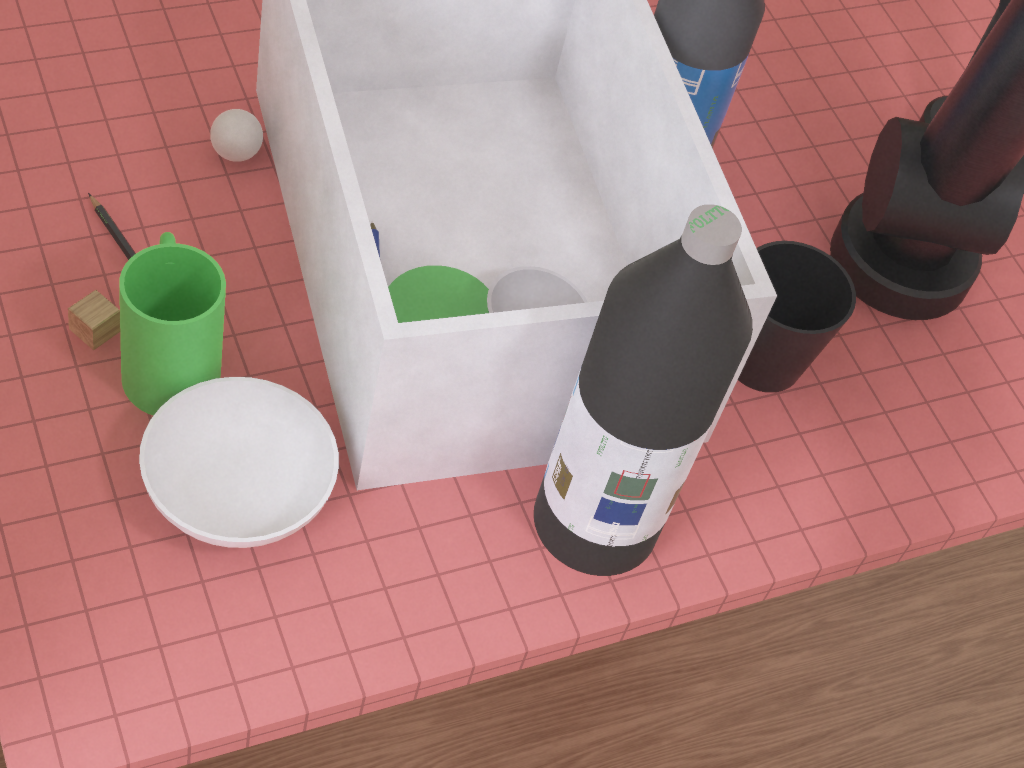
the ball @ (236, 135) distance from viewpoint (m) = 1.28
line length the bowl @ (238, 461) to the ball @ (236, 135) (m) = 0.27
distance the pencil @ (112, 228) to the cup @ (801, 306) (m) = 0.51
depth of the pencil @ (112, 228) (m) = 1.24
the spot at pixel (590, 72) to the spot at pixel (325, 136) dist (m) = 0.30
est. distance the spot at pixel (425, 307) to the spot at pixel (296, 491) (m) = 0.19
distance from camera to the cup @ (801, 306) (m) = 1.27
